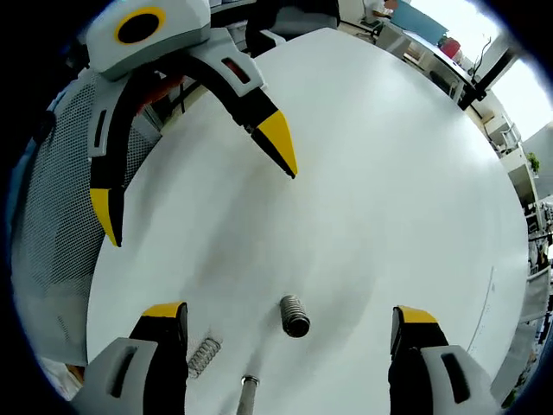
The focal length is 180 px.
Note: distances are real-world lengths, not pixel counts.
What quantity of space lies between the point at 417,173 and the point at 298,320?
0.224 meters

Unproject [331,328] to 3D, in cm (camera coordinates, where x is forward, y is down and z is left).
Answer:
(14.0, 9.7, -4.2)

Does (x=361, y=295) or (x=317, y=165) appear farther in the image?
(x=317, y=165)

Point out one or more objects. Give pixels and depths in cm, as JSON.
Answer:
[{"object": "sprung pin", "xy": [295, 316], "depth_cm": 8.8}]

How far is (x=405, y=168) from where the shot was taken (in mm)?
186

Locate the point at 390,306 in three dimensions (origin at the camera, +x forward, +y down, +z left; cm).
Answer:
(14.8, 8.7, -10.6)

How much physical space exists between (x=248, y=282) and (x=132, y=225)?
5.51 inches

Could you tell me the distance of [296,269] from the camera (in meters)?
0.151

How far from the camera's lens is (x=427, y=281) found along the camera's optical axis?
156 mm

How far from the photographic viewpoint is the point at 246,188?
0.537 feet

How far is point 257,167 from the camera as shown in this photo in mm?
169

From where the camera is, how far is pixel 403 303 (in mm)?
149

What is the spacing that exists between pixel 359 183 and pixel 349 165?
2.2 centimetres

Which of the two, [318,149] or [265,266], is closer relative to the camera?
[265,266]

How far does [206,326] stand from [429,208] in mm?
276

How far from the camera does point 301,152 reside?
0.176 m

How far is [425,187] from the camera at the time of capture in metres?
0.183
